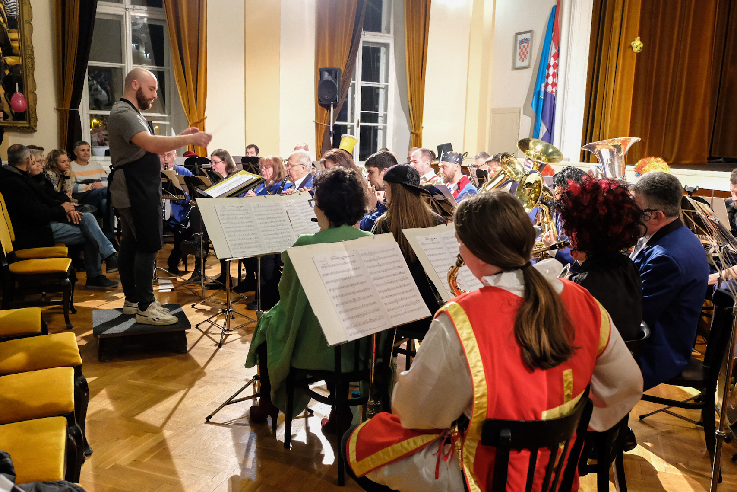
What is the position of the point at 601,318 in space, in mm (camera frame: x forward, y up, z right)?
(1309, -173, 557)

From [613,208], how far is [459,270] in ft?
2.04

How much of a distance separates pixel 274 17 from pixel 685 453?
7504mm

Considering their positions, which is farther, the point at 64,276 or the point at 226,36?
the point at 226,36

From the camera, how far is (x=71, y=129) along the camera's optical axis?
23.7 feet

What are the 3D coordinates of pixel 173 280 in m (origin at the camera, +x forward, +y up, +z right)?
(5.23, -0.33, -1.86)

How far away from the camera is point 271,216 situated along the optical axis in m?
2.97

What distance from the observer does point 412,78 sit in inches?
347

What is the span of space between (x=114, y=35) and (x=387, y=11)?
418 cm

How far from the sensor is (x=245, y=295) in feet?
15.5

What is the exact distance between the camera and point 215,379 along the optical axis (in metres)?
3.11

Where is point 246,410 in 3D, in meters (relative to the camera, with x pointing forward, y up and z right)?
(2.77, -0.83, -0.62)

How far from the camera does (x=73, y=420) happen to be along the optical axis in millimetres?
1807

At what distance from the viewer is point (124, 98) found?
3.23 metres

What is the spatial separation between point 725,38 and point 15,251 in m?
8.39

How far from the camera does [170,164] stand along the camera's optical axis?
618 cm

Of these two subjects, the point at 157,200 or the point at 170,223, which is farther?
the point at 170,223

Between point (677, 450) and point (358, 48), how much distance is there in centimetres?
745

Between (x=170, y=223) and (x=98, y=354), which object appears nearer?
(x=98, y=354)

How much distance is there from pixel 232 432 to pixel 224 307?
2.01 meters

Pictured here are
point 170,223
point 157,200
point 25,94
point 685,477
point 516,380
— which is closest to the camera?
point 516,380

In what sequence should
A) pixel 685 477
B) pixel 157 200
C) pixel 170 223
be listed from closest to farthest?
pixel 685 477 → pixel 157 200 → pixel 170 223

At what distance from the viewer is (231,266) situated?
6.00 m
